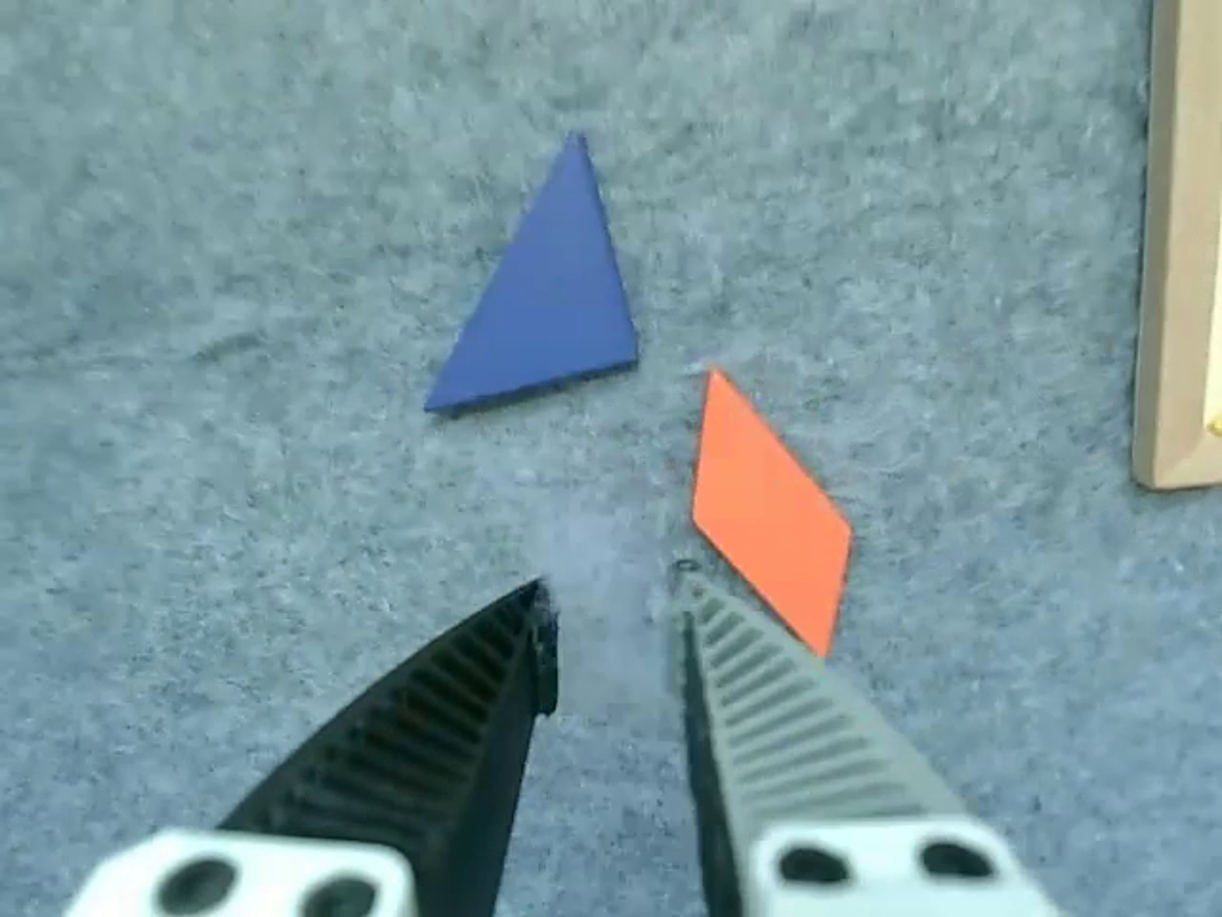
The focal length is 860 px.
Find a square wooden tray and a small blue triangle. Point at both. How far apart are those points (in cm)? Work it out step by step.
Square wooden tray: at (1177, 411), depth ≈ 17.6 cm
Small blue triangle: at (548, 323), depth ≈ 17.3 cm
Offset in the image plane ≈ 12.9 cm
Depth offset = 17.6 - 17.3 = 0.3 cm
Total distance = sqrt(offset in the image plane^2 + depth offset^2) = sqrt(12.9^2 + 0.3^2) = 12.9 cm
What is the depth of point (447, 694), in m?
0.102
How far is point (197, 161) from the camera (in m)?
0.173
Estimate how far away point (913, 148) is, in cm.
16.7
